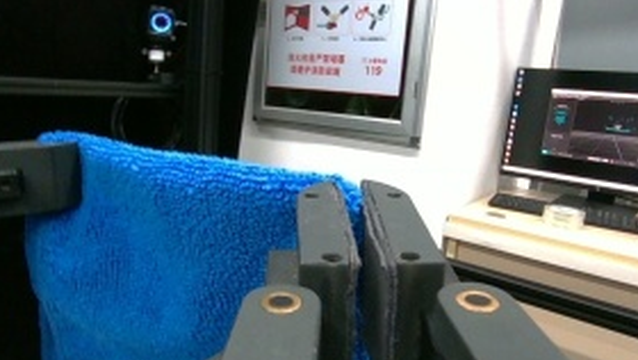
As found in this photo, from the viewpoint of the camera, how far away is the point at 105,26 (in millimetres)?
1383

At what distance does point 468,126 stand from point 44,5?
1186 millimetres

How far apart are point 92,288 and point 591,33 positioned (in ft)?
6.33

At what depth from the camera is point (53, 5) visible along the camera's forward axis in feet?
4.13

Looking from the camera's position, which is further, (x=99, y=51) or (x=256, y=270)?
(x=99, y=51)

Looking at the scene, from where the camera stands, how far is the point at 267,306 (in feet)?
0.23

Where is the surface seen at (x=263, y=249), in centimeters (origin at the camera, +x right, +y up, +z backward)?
(-1.6, -1.9, -13.7)

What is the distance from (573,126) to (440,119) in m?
0.51

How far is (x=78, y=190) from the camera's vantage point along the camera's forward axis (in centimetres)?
17.8

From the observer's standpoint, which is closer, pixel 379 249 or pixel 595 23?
pixel 379 249

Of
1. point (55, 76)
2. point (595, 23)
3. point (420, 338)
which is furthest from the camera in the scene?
point (595, 23)

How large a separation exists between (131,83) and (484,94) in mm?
1045

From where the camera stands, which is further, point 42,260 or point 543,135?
point 543,135

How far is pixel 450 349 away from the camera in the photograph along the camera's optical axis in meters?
0.07

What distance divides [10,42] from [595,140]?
5.428 feet

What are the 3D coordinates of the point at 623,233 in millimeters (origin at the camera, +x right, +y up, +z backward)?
(812, -144, -1337)

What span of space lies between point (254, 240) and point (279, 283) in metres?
0.06

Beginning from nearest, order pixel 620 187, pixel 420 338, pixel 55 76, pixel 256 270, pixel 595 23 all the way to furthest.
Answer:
1. pixel 420 338
2. pixel 256 270
3. pixel 55 76
4. pixel 620 187
5. pixel 595 23

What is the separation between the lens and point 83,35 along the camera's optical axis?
133.1 cm

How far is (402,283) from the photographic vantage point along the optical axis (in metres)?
0.08

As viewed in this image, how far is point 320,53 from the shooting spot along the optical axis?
1.57 metres

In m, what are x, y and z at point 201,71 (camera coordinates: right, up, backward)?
(-0.350, 0.322, -1.473)

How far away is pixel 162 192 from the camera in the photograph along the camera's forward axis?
0.15 metres
